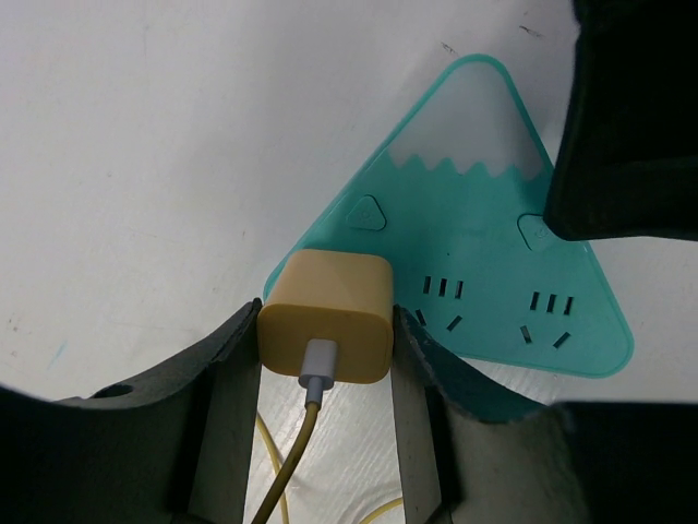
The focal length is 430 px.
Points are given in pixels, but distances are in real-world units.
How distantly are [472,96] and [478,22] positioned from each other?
0.229ft

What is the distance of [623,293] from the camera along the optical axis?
191mm

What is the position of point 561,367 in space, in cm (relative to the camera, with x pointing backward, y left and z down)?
(-16.6, -8.3, 4.0)

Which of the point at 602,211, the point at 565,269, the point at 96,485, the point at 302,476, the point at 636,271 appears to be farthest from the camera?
the point at 302,476

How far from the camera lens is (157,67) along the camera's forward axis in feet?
0.723

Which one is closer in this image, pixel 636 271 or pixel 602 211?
pixel 602 211

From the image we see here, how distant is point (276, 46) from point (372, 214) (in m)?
0.109

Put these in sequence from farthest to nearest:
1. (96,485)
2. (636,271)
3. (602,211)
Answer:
(636,271) → (602,211) → (96,485)

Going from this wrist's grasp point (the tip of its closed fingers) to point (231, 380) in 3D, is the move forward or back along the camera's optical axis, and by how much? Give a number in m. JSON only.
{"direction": "back", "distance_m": 0.049}

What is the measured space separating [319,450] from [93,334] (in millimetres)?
138

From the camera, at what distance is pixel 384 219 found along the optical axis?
0.165m

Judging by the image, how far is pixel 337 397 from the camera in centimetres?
21.2

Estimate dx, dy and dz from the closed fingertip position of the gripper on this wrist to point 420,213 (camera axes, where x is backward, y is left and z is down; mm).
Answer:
(-15, -34, -37)

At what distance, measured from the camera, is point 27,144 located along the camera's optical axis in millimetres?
233

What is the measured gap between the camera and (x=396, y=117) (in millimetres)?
203

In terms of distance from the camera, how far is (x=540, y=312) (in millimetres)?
163

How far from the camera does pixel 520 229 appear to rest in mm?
159

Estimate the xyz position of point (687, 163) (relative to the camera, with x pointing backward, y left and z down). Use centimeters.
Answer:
(-9.4, -7.6, -2.3)

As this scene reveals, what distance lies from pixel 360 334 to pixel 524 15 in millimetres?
168

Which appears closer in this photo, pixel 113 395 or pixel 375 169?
pixel 113 395

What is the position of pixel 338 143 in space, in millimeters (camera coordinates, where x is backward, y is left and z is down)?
(-208, 4, -59)

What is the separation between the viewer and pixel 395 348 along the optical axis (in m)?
0.129

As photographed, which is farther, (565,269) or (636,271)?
(636,271)

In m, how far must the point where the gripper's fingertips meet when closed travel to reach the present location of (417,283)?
0.040

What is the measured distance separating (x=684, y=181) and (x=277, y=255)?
163 millimetres

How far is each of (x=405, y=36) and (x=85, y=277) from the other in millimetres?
208

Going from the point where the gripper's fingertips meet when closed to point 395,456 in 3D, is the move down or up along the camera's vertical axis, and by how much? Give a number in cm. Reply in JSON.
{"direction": "down", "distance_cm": 7.7}
